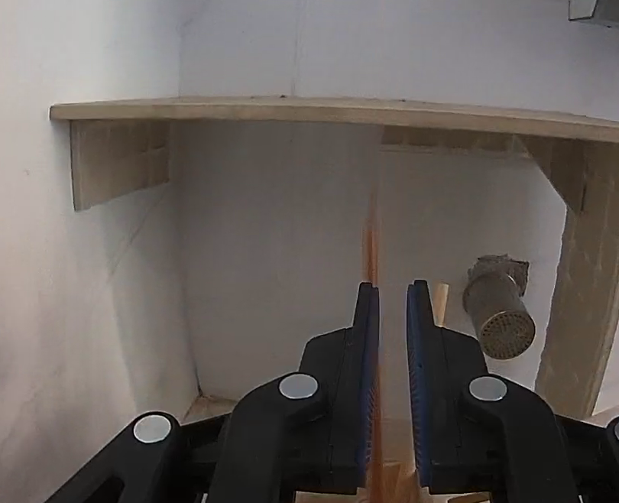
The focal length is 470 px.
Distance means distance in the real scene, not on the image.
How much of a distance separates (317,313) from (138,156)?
17.4 centimetres

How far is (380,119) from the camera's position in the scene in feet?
0.55

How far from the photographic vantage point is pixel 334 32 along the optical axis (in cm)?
28.8

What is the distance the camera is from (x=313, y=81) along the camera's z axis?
302 millimetres

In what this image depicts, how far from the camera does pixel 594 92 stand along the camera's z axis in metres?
0.26

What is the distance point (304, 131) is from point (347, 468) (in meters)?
0.27

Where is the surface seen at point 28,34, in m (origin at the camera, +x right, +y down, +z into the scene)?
(-0.134, -0.091, 0.171)

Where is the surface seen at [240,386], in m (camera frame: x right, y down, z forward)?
(-0.063, 0.119, 0.400)

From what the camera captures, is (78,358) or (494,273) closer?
(78,358)

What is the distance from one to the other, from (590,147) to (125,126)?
0.27m

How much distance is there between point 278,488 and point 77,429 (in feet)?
0.75

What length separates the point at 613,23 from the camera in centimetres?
19.2

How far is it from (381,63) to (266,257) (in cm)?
16.3

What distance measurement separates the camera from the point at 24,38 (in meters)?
0.17

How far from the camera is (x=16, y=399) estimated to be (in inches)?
7.42

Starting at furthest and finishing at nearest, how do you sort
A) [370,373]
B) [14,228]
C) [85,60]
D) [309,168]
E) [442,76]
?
[309,168] > [442,76] > [85,60] > [14,228] > [370,373]

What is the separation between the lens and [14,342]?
189mm

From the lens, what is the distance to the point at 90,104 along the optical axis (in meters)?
0.20

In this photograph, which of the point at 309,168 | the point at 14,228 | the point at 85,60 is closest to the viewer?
the point at 14,228

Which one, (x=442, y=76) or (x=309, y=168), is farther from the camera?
(x=309, y=168)

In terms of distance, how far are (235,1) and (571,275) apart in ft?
0.95

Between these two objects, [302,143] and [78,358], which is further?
[302,143]

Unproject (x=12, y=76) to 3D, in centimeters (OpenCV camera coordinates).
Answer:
(-13.7, -7.0, 16.9)
